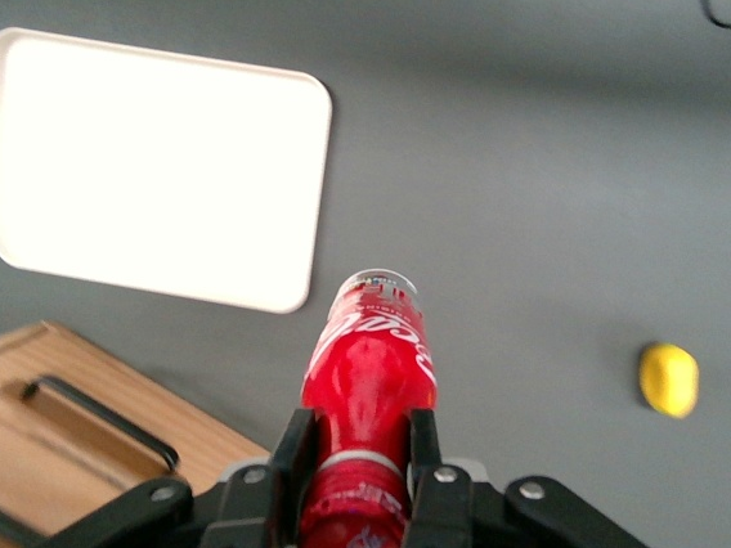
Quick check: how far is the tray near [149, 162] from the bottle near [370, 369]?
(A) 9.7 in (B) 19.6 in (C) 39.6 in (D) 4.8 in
(B) 19.6 in
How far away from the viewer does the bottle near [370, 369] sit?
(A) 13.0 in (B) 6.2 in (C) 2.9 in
(B) 6.2 in
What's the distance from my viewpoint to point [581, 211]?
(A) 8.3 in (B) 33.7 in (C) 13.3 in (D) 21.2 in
(D) 21.2 in
